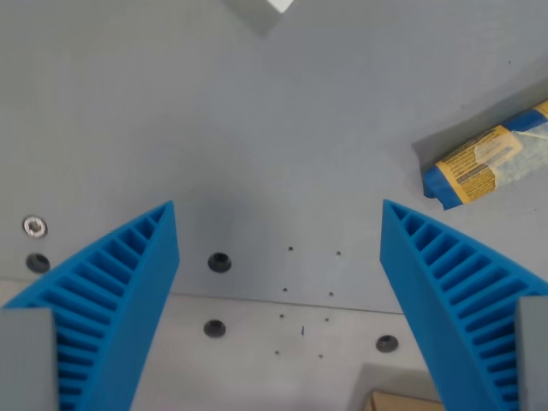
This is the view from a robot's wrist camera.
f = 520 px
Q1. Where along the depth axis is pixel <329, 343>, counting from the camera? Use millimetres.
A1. 423 millimetres

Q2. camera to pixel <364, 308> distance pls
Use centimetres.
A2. 40.9 centimetres

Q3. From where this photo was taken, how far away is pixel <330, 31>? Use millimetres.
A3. 322 millimetres

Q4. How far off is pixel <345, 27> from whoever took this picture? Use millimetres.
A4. 321 millimetres

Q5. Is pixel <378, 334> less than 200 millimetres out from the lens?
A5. no

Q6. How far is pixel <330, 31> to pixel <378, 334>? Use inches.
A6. 9.4 inches

